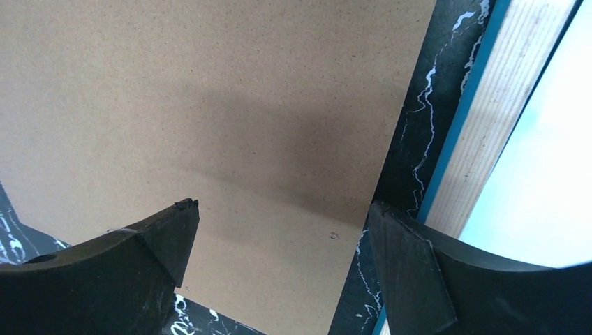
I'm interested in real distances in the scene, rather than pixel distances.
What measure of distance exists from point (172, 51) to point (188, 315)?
0.23m

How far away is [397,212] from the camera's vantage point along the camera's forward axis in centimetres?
12.1

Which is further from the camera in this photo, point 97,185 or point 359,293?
point 97,185

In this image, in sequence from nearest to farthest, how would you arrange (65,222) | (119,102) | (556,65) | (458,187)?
(556,65) < (458,187) < (119,102) < (65,222)

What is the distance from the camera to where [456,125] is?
11.9 centimetres

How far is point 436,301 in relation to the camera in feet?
0.26

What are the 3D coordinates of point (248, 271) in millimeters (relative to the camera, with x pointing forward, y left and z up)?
(204, 32, -68)

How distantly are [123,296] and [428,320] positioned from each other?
86 millimetres

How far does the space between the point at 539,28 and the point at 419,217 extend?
8.5 cm

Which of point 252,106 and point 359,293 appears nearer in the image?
point 252,106

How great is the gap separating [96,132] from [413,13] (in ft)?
0.64

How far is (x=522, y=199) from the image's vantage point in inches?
4.91

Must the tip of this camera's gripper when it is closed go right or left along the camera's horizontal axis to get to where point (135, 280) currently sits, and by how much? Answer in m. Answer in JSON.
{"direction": "left", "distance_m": 0.041}

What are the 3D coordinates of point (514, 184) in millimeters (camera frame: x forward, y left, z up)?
(123, -90, -6)

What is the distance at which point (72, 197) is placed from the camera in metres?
0.24

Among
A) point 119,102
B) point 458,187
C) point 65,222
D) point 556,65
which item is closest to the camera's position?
point 556,65

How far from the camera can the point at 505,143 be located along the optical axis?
0.12 m

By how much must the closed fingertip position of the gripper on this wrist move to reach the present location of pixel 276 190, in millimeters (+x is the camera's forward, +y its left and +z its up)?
(16, 3, 7)

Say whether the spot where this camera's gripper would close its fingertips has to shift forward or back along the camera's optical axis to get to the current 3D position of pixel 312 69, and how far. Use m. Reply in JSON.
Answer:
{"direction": "back", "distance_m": 0.019}

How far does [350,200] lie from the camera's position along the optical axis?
15.3cm

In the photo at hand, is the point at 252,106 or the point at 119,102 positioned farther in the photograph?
the point at 119,102

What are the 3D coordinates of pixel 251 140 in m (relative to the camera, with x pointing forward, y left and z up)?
(0.156, 0.023, 0.015)

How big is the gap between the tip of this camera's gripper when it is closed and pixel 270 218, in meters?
0.03

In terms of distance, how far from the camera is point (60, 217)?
0.859ft

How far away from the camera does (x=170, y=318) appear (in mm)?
284

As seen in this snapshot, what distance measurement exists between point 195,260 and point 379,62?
18.2cm

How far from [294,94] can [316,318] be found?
150 millimetres
